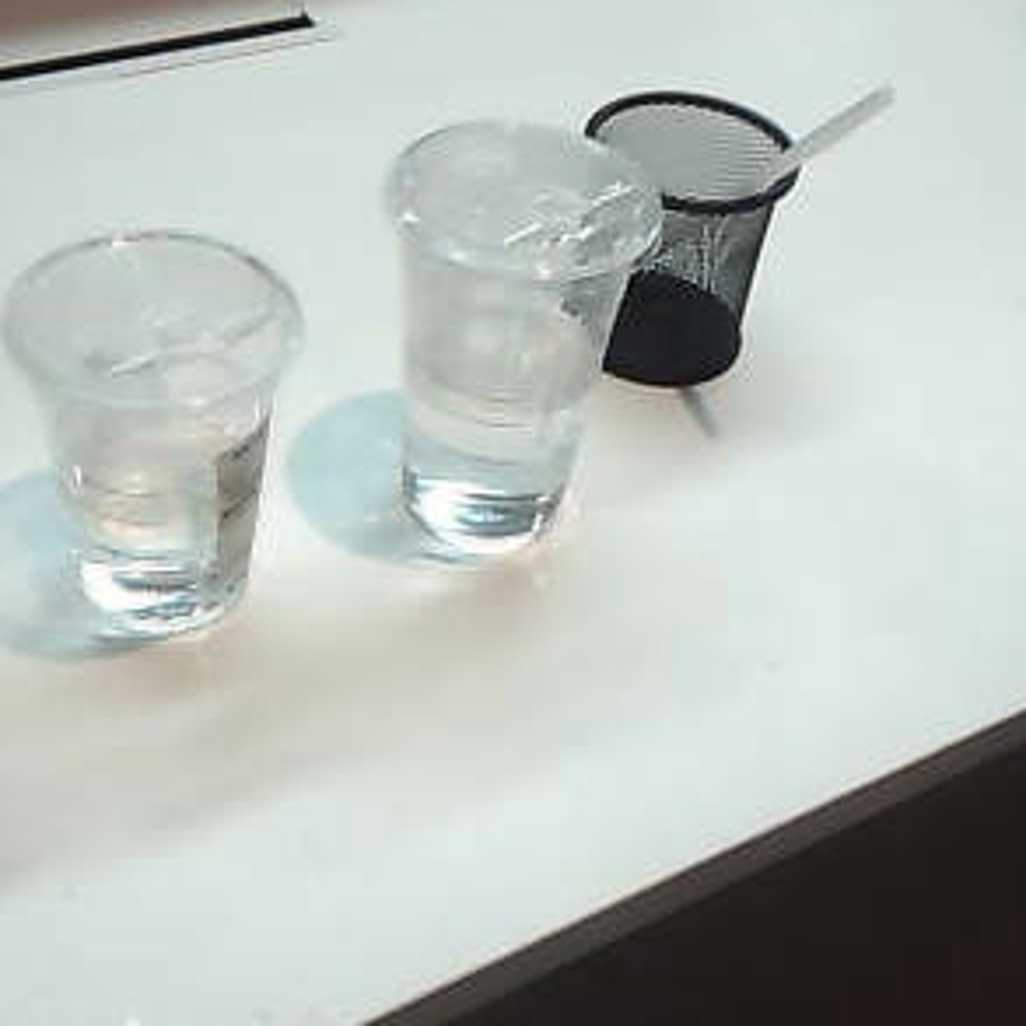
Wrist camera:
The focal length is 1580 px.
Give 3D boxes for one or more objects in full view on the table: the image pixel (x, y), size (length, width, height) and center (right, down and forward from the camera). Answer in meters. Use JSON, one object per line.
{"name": "clear plastic cup", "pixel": [155, 362], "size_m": [0.088, 0.074, 0.128], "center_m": [-0.123, -0.019, 0.550]}

